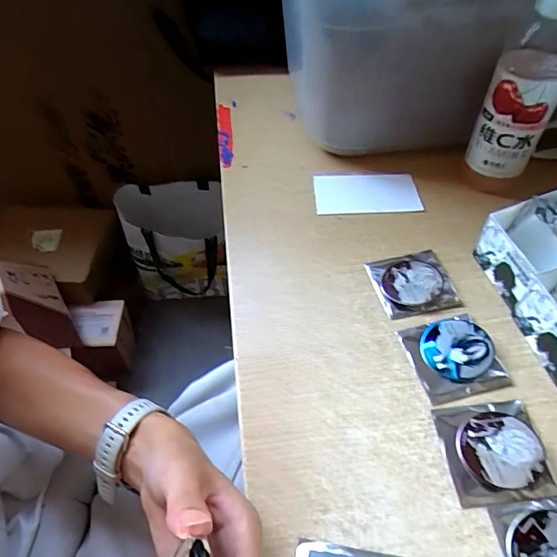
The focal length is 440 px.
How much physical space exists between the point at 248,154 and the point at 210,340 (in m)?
0.893

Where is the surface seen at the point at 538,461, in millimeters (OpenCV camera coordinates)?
(180, 127, 305)

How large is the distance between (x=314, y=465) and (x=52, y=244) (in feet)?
3.894

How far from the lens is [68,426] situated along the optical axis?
34.6 cm

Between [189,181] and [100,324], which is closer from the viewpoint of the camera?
[100,324]

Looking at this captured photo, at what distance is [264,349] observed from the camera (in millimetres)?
393

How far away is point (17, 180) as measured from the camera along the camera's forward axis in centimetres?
133.5

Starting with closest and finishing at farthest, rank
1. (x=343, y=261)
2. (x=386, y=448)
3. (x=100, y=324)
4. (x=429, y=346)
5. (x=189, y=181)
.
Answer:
1. (x=386, y=448)
2. (x=429, y=346)
3. (x=343, y=261)
4. (x=100, y=324)
5. (x=189, y=181)

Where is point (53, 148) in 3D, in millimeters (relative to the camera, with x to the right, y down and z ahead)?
(-675, -390, 1319)

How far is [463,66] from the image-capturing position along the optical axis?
505 mm

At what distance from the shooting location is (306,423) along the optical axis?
347 mm

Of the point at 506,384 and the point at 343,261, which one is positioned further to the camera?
the point at 343,261

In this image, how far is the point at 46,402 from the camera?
1.179 feet

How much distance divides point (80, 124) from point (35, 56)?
195mm

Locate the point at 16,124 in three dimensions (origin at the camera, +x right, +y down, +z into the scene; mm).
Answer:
(-754, -445, 1269)

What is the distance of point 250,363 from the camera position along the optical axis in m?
0.384

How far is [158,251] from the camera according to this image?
4.135ft

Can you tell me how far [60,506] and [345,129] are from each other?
30.31 inches

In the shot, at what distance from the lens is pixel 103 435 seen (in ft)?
1.064

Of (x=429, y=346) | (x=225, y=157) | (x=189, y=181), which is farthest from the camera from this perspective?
(x=189, y=181)

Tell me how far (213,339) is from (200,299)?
0.138 meters

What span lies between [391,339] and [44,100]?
126.5cm

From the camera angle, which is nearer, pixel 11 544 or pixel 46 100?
pixel 11 544
